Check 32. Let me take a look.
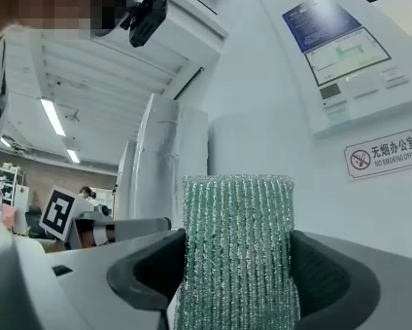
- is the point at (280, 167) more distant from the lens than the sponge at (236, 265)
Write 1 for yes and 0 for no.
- 1
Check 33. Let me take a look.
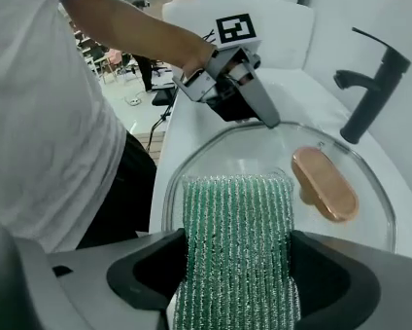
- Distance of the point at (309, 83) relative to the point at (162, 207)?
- I'd say 49.4 centimetres.
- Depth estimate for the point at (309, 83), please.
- It's 33.5 centimetres away.
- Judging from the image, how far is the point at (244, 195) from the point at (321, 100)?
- That's roughly 37.2 centimetres.
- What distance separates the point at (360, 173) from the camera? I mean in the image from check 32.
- Looks like 29.3 centimetres.
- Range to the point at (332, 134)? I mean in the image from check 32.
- The point at (332, 134) sits about 38.3 centimetres away.
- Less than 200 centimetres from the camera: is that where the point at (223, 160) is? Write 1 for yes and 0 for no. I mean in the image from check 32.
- 1
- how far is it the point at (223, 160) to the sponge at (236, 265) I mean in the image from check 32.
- It comes to 76.2 centimetres.
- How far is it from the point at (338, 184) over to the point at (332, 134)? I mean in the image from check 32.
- Best guess: 18.0 centimetres.
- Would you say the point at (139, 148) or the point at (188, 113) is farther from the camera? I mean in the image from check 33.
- I'd go with the point at (139, 148).
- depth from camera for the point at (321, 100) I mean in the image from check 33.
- Close to 27.8 centimetres.
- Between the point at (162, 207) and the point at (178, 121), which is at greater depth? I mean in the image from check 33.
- I'd go with the point at (178, 121).
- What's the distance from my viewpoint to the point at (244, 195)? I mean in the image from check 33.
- 9.0 centimetres, roughly.
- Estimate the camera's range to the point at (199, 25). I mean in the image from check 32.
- Roughly 105.1 centimetres from the viewpoint.
